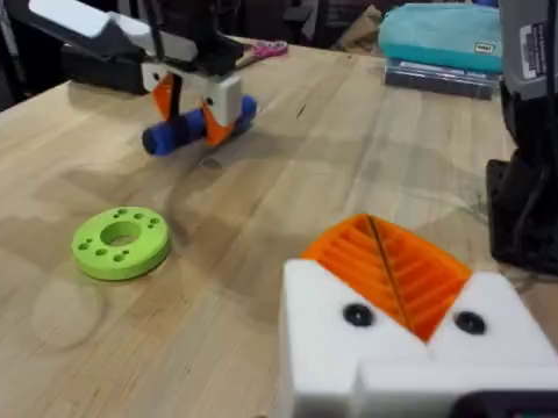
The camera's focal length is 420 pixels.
1. Which sits closer to the camera, the point at [274, 52] or the screwdriver at [162, 137], in this frame?
The screwdriver at [162, 137], it seems.
2. What's the range from the camera to the point at [503, 351]? In cm, please. Roughly is fine.
Maybe 11 cm.
3. Distance of the screwdriver at [162, 137] relative to the point at [219, 218]? In cm, please. Roughly is fine.
They're about 13 cm apart.
4. How far does the camera sit from the point at [227, 170]? In cm, please. Roughly is fine.
I'd say 53 cm.
5. What's the range from the camera to the point at [522, 290]? In cm, please. Roughly is fine.
Approximately 39 cm.
